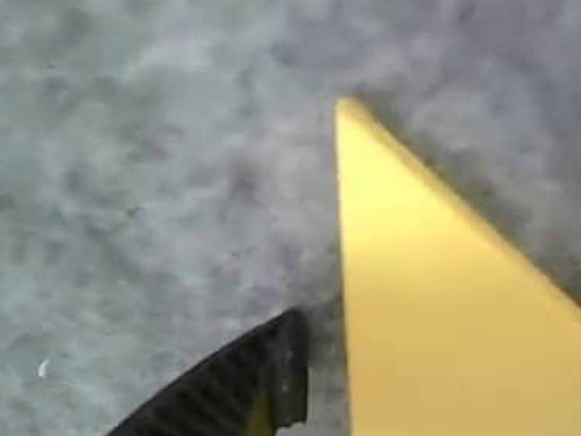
The spot at pixel <84, 384> or the spot at pixel <202, 403>, which one's closer? The spot at pixel <202, 403>
I'm wondering how far the spot at pixel <507, 27> is from the spot at pixel <254, 142>. Report lengths in metres. 0.04 meters
Report the depth value at the spot at pixel <507, 27>. Report lengths in metres. 0.10 meters
